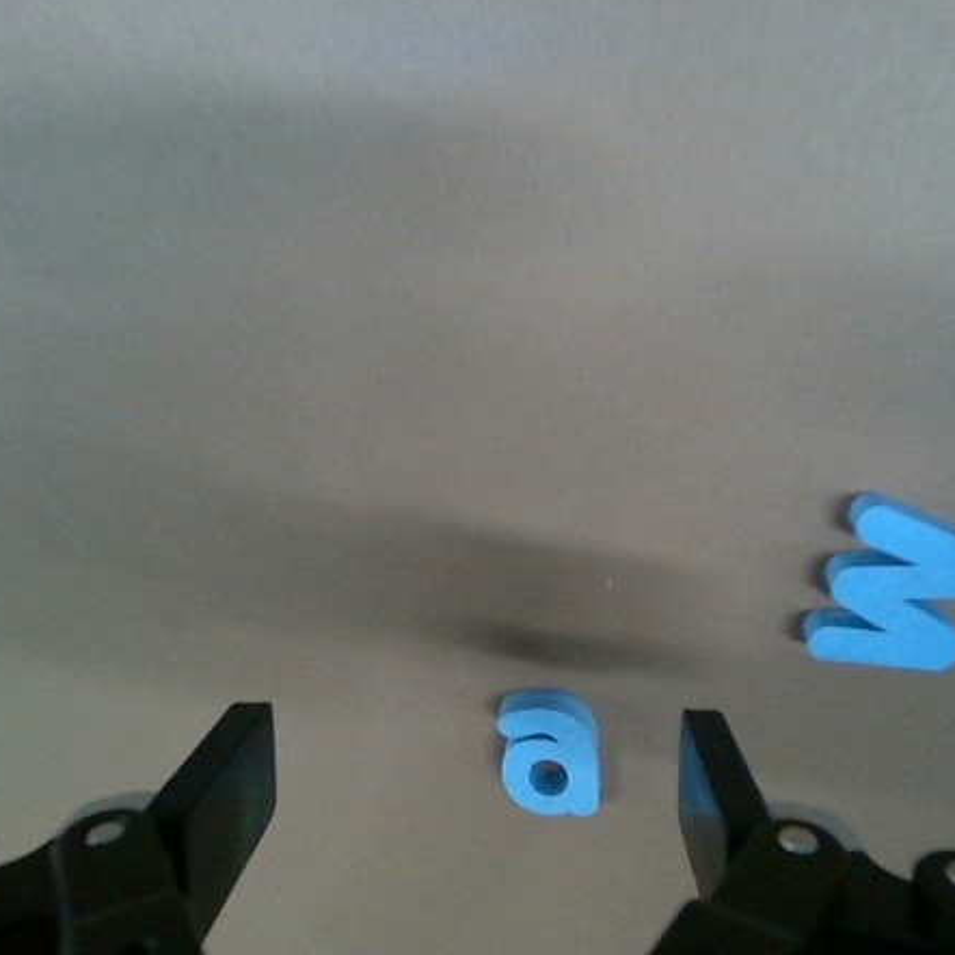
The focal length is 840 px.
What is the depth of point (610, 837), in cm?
21.9
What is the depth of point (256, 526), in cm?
19.9
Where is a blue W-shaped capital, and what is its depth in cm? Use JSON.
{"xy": [923, 560], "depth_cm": 17.1}
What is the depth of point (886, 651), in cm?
18.0
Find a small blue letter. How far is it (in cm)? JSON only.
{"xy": [549, 727], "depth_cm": 19.9}
